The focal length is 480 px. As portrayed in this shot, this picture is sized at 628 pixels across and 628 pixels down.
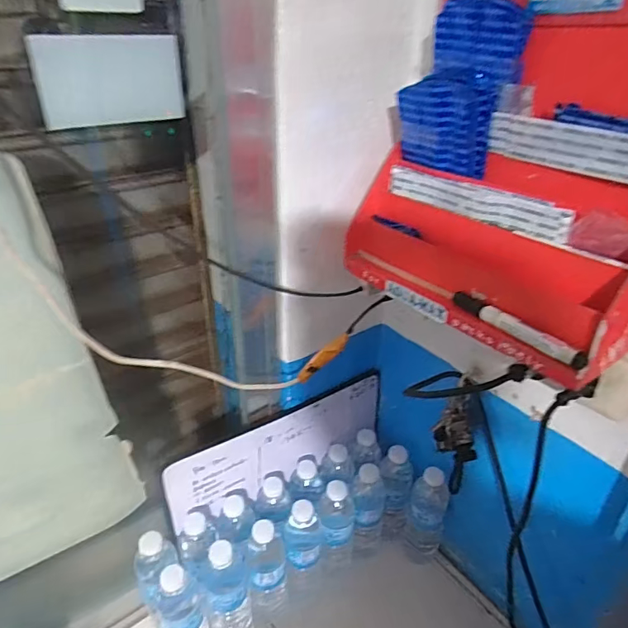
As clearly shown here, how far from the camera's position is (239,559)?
27.94 inches

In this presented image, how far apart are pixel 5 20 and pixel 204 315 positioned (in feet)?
1.697

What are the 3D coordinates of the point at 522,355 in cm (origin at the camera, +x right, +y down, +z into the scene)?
(19.0, 3.8, 43.8)

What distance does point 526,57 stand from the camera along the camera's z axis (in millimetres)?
526

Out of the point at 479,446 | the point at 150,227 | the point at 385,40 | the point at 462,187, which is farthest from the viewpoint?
the point at 150,227

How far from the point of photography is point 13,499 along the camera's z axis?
56.0 cm

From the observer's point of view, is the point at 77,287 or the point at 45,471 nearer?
the point at 45,471

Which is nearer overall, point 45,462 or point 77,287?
point 45,462

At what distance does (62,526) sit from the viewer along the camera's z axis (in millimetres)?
612

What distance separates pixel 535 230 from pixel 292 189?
27.7 centimetres

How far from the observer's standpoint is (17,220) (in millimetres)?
434

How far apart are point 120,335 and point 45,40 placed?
52.5 cm

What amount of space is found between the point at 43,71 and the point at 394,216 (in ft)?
1.221

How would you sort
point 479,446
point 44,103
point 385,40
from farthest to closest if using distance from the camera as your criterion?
point 479,446 → point 385,40 → point 44,103

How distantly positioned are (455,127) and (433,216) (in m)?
0.094

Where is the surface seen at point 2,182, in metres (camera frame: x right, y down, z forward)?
(-0.270, -0.114, 0.417)

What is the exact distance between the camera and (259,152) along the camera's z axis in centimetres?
54.8

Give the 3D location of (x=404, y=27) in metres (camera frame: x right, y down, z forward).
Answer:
(0.109, -0.345, 0.580)

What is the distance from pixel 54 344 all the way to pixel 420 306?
396 mm

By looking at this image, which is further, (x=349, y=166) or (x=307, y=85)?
(x=349, y=166)

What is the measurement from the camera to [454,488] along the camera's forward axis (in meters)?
0.759

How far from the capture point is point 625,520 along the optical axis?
542 mm

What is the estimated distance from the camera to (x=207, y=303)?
0.911 meters
